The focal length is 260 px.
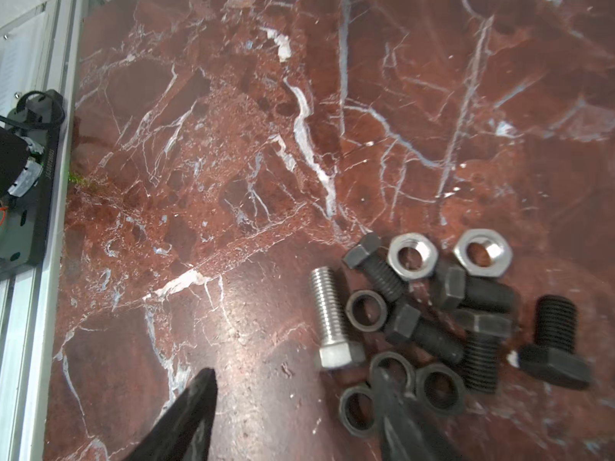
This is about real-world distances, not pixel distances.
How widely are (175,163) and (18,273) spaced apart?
170 millimetres

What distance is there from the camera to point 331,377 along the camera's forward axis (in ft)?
0.471

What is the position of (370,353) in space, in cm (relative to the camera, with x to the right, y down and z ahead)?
(3.4, 6.3, 14.4)

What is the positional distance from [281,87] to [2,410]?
1.040ft

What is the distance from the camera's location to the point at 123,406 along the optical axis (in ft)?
0.527

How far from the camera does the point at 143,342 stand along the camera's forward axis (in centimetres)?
17.2

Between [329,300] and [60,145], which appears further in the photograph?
[60,145]

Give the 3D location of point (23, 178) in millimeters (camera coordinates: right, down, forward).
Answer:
(-264, -45, 224)

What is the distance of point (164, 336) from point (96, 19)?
0.411m

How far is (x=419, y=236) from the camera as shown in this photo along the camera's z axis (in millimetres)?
145

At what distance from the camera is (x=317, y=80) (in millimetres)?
214

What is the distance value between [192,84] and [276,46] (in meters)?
0.086

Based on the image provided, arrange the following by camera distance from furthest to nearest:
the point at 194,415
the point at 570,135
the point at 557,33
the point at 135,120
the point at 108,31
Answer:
the point at 108,31 > the point at 135,120 > the point at 557,33 > the point at 570,135 > the point at 194,415

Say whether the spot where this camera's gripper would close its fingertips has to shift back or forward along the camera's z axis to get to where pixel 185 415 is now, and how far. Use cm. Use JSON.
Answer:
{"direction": "back", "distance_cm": 2.6}

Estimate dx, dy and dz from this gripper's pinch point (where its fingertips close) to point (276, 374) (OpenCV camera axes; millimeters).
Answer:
(-11, 27, 56)

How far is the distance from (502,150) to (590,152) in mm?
41

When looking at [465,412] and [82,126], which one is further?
[82,126]

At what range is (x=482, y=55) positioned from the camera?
0.619 ft

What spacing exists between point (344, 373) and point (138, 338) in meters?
0.142

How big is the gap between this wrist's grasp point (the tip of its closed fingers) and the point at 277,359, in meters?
0.063

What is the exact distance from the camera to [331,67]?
215mm

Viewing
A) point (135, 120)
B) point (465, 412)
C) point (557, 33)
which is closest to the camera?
point (465, 412)

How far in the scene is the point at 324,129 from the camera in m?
0.197

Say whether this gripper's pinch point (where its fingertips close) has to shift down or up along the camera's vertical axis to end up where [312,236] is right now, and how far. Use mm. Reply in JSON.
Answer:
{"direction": "up", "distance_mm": 47}

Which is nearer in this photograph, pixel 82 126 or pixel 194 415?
pixel 194 415

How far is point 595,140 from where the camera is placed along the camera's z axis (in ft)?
0.514

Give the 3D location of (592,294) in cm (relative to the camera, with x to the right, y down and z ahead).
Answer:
(13.7, 2.9, 13.4)
